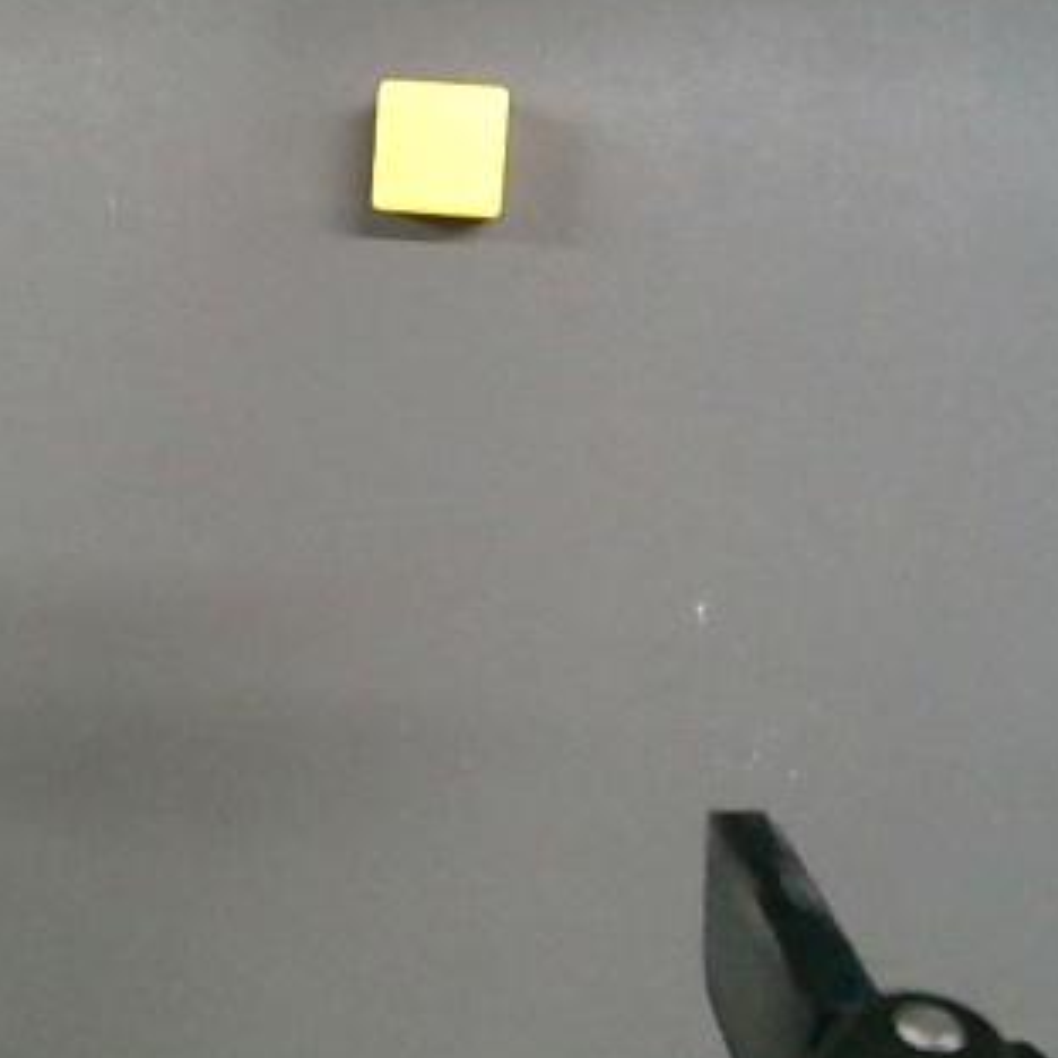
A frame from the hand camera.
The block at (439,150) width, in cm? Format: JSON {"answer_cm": 5.3}
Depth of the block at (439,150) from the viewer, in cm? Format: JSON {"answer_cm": 50.3}
